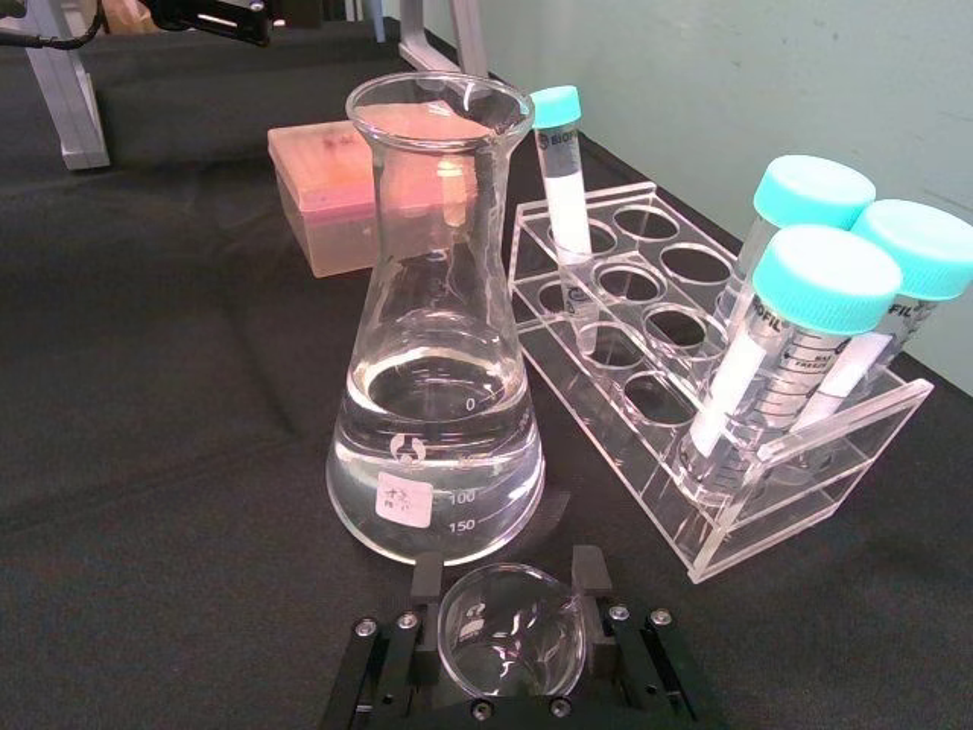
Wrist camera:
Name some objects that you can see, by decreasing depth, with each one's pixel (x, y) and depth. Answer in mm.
pink-lidded plastic box: [324, 175], 321 mm
cyan-capped centrifuge tube: [557, 116], 227 mm
cyan-capped centrifuge tube: [792, 189], 185 mm
glass conical flask: [435, 446], 185 mm
cyan-capped centrifuge tube: [932, 248], 160 mm
cyan-capped centrifuge tube: [817, 288], 148 mm

